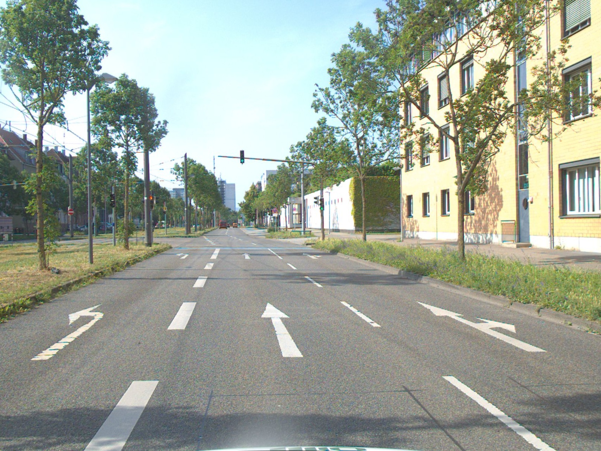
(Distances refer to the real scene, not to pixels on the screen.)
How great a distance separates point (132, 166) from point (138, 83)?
13.0 ft

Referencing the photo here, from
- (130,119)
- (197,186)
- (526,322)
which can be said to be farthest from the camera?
(197,186)

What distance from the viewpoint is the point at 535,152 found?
87.1ft

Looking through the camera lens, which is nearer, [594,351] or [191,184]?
[594,351]

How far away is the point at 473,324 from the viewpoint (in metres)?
8.89

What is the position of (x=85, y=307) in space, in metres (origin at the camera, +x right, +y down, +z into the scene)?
(-3.79, 1.38, 10.62)

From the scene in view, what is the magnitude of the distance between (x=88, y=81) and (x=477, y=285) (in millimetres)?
12456

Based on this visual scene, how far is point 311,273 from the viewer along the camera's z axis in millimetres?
18016

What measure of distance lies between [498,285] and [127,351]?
822 centimetres

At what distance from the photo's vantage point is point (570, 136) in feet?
78.2

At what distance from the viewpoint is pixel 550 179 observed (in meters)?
25.2

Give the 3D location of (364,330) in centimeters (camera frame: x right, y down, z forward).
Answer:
(89, 140, 854)

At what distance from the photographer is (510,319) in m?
9.46

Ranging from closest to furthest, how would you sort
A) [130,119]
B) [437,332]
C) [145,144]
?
[437,332] → [130,119] → [145,144]

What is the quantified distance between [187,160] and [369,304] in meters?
65.9

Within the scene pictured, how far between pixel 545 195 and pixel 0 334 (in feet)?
75.2

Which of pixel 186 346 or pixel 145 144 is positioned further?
pixel 145 144

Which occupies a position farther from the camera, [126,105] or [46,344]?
[126,105]

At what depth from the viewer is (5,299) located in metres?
10.5

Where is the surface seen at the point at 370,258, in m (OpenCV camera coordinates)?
(2.70, 1.20, 23.47)

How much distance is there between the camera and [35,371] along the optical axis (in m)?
6.17

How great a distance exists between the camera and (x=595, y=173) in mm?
23036

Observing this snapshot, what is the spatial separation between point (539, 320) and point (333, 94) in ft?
76.5
